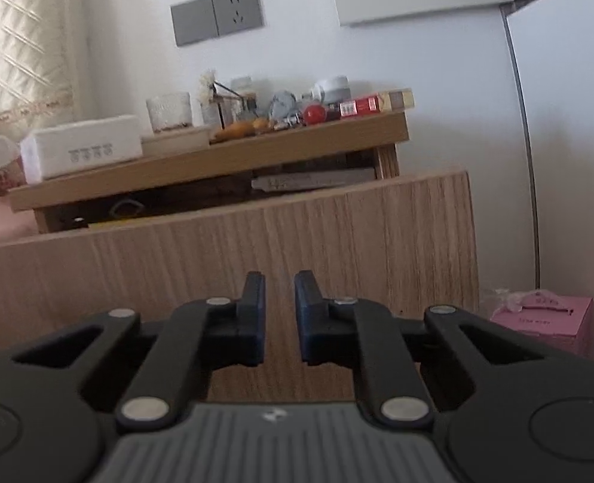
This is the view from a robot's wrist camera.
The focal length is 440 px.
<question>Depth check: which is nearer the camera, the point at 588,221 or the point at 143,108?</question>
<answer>the point at 588,221</answer>
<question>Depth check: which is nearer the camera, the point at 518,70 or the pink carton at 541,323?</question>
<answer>the pink carton at 541,323</answer>
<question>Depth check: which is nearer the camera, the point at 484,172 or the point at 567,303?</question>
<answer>the point at 567,303</answer>
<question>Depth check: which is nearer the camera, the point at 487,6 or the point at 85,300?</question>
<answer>the point at 85,300</answer>
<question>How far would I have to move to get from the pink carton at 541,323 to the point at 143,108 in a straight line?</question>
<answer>819 mm</answer>
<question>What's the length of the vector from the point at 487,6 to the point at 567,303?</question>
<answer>572 mm</answer>
